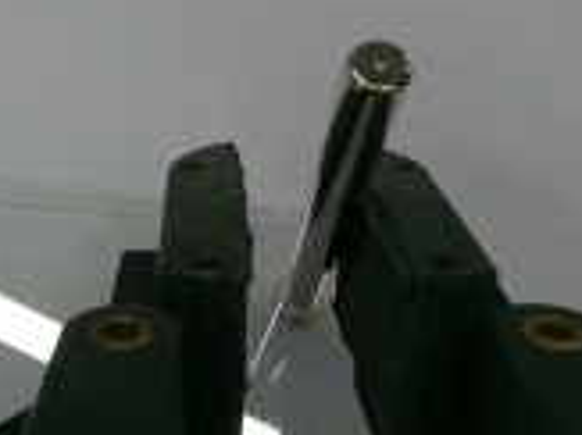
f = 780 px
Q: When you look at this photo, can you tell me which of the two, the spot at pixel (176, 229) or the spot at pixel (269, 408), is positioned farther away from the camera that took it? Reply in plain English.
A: Farther: the spot at pixel (269, 408)
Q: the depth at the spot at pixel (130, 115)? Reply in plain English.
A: Roughly 0.141 meters from the viewpoint.
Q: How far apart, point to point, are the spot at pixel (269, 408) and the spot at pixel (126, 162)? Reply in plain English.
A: The distance is about 0.049 meters.
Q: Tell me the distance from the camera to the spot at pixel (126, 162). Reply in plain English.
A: I'd say 0.137 meters.
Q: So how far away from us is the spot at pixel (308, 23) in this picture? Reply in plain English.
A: Close to 0.153 meters.
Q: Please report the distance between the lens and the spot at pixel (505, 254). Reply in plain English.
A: 0.138 meters or so.
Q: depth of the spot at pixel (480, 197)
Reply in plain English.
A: It's roughly 0.142 meters from the lens.
